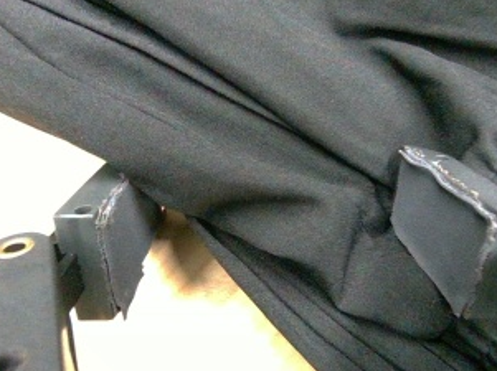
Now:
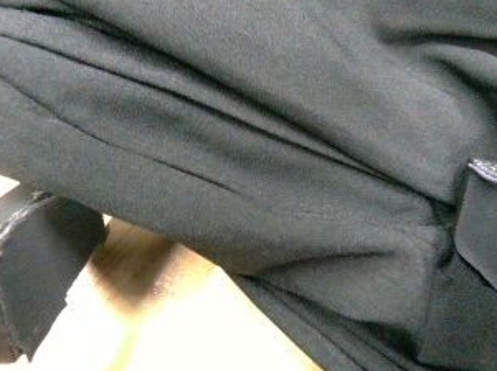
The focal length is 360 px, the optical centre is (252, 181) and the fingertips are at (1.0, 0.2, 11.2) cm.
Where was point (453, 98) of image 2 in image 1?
out of view
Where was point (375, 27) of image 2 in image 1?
[466, 8]
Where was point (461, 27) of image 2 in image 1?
out of view
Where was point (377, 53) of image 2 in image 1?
[460, 28]
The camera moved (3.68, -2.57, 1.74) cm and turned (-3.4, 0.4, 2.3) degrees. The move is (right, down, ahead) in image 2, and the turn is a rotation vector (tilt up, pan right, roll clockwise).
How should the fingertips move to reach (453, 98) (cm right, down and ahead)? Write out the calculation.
Same point in image 1: out of view, so can't triangulate
Depth by eye ≈ 10.5 cm
Right of the camera = (x − centre x) × depth / focal length = (453 − 252) × 10.5 / 360 = 5.9 cm
Down from the camera = (y − centre y) × depth / focal length = (98 − 181) × 10.5 / 360 = -2.4 cm
Offset = (right, down, depth) − fingertips = (5.9, -2.4, 10.5) − (1.0, 0.2, 11.2) = (4.9, -2.6, -0.7) cm
Between the fingers? no
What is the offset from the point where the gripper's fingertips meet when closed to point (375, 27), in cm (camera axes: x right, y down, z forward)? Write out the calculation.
Same point in image 1: (466, 8)
Lens distortion: small
Corrected for the turn = (466, 8) rotated by (3.4, -0.4, -2.3) degrees = (462, -27)
Shift in x = 462 − 375 = 87 px
Pixels from centre = 462 − 252 = 210 px
Depth = (focal length × move right − pixels from centre × move ahead) / shift = (360 × 3.68 − 210 × 1.74) / 87 = (1324.8 − 365.4) / 87 = 959.4 / 87 = 11.0 cm
Right of the camera = (x − centre x) × depth / focal length = (375 − 252) × 11.0 / 360 = 3.8 cm
Down from the camera = (y − centre y) × depth / focal length = (27 − 181) × 11.0 / 360 = -4.7 cm
Offset = (right, down, depth) − fingertips = (3.8, -4.7, 11.0) − (1.0, 0.2, 11.2) = (2.8, -4.9, -0.2) cm
Between the fingers? no
